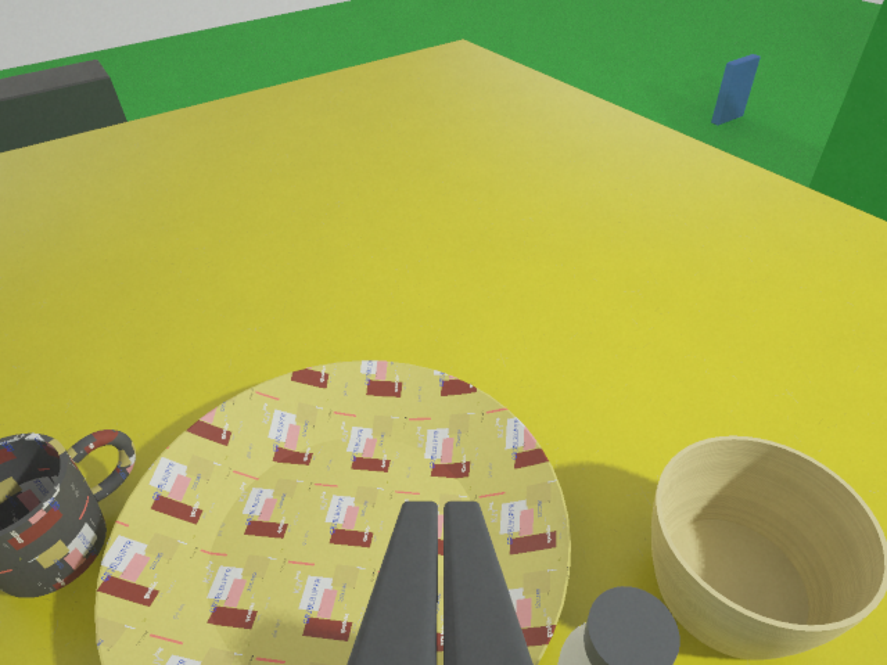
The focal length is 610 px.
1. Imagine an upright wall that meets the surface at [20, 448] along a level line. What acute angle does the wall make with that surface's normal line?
89 deg
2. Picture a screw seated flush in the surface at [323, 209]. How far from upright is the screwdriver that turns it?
0 deg
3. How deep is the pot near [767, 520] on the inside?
6.5 centimeters
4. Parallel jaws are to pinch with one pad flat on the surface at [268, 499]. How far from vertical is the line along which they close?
0 deg
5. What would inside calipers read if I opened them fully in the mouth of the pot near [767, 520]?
10.3 centimeters
